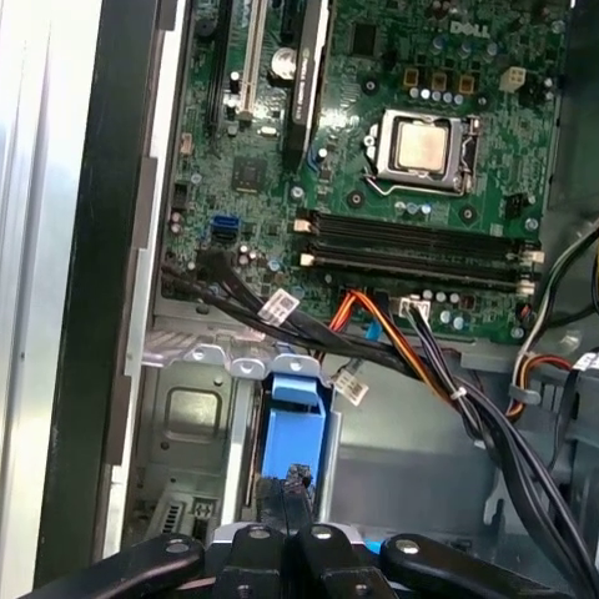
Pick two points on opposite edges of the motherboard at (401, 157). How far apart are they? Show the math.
Actual size ≈ 24.9 cm
Edge pixels: (177, 132), (550, 174)
Size in pixels = √((550 − 177)² + (174 − 132)²) = 375 px
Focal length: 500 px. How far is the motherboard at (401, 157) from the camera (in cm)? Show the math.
Distance = focal length × actual size ÷ size in pixels = 500 × 24.9 ÷ 375 = 33.2 cm
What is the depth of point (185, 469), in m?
0.337
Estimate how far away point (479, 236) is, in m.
0.320
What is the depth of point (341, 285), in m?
0.301
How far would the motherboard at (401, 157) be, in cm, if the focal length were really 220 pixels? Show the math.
Distance = focal length × actual size ÷ size in pixels = 220 × 24.9 ÷ 375 = 14.6 cm
